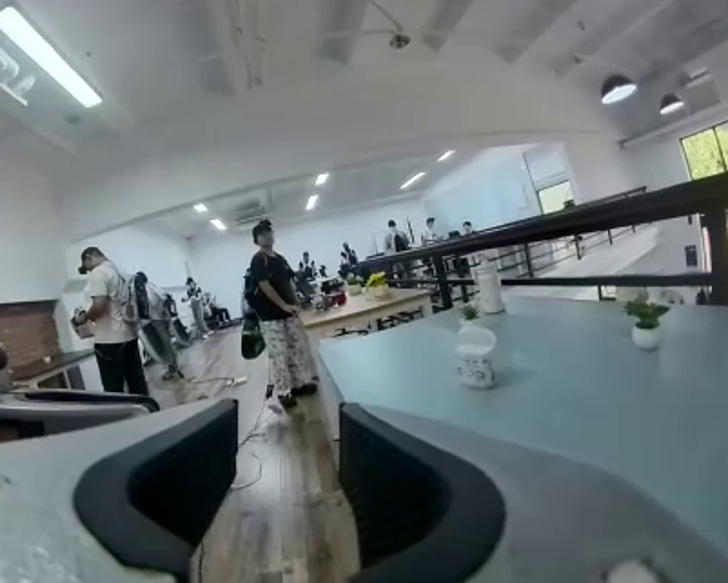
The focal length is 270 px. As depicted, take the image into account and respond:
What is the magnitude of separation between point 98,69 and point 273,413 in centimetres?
363.4

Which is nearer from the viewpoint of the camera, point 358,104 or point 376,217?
point 358,104

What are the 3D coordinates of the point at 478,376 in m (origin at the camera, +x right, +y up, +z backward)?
(0.221, -0.161, -0.526)

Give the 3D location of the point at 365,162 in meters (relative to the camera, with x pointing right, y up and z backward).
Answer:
(0.074, 1.576, -3.229)

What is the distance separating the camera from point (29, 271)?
162.3 cm

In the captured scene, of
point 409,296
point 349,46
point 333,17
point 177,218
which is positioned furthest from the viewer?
point 177,218

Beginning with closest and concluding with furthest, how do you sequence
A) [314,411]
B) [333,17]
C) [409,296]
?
[409,296], [314,411], [333,17]

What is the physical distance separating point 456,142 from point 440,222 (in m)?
2.091

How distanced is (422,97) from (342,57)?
120.0 centimetres

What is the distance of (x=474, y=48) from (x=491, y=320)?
15.630ft

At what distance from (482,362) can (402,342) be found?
0.407m

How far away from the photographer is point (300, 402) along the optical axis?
2153 mm

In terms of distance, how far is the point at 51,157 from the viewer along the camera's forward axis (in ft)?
6.050

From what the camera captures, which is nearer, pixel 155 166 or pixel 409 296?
pixel 409 296

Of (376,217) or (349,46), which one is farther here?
(376,217)

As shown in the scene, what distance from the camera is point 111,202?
7.614 ft

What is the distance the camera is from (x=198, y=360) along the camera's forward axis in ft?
13.236

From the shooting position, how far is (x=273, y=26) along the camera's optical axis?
2045 mm

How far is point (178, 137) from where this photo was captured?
251.6 cm

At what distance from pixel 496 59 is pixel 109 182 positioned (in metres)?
6.165

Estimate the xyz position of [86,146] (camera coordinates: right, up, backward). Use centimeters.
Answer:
(-351.2, 192.5, -211.4)

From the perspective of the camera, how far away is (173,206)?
2557 millimetres

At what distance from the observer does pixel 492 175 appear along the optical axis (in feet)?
18.377
